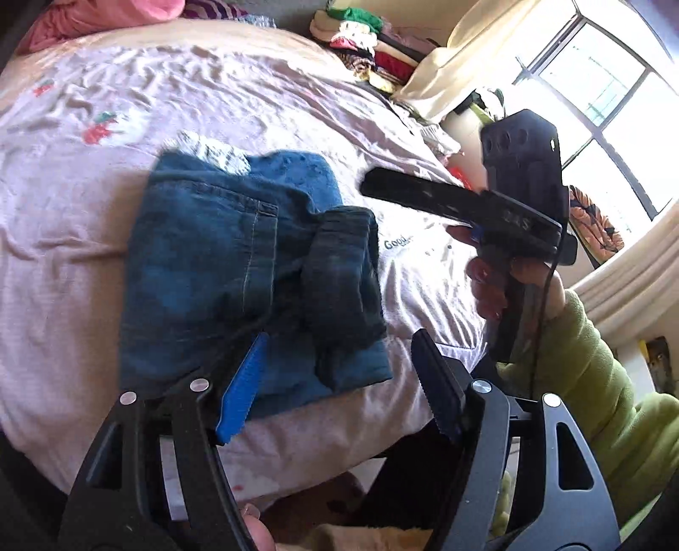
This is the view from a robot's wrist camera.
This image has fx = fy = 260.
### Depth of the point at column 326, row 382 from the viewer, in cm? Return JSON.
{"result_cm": 15}

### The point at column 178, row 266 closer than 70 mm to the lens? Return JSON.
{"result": false}

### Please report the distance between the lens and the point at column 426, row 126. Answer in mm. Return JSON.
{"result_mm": 1343}

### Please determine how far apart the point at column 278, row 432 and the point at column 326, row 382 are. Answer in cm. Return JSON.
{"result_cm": 5}

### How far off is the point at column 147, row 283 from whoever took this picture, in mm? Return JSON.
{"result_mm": 117}

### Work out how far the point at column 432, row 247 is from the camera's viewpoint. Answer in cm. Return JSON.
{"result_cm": 33}

